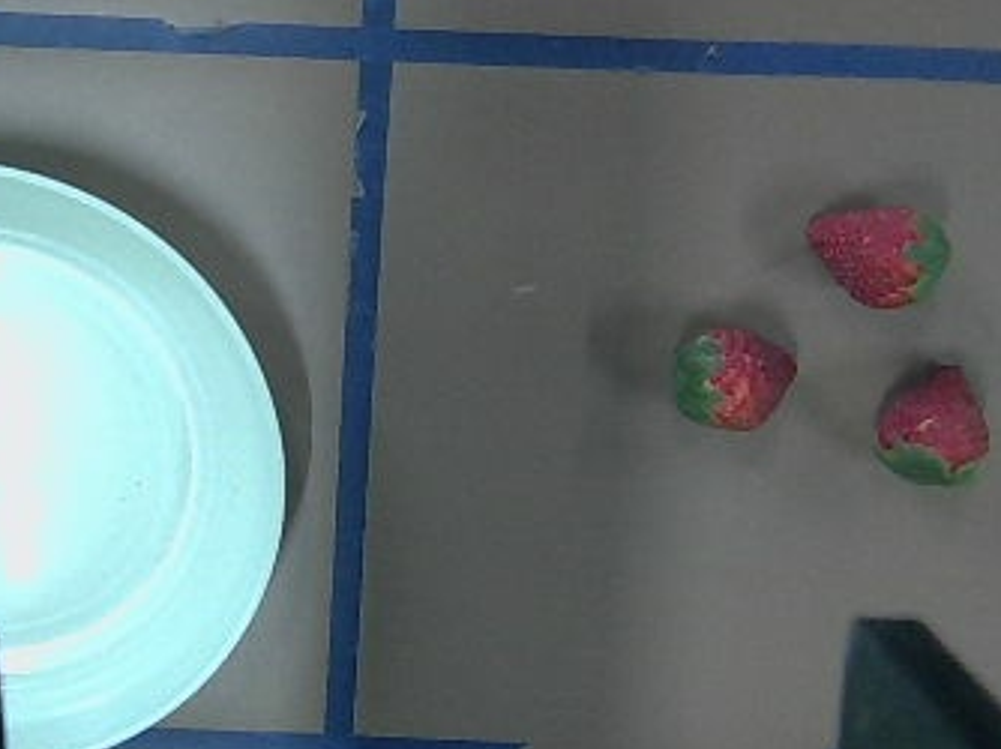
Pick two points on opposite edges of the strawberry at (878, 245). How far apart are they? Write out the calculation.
Real size: about 2.9 cm
Edge pixels: (878, 208), (878, 307)
Size in the image = 307 - 208 = 99 px
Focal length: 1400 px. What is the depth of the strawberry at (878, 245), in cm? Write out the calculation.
Depth = focal length * real size / size in the image = 1400 * 2.9 / 99 = 41.0 cm
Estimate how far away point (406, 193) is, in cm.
43.0
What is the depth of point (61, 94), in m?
0.422
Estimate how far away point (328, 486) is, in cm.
45.5
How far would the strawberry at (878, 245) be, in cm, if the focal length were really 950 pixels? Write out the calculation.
Depth = focal length * real size / size in the image = 950 * 2.9 / 99 = 27.8 cm
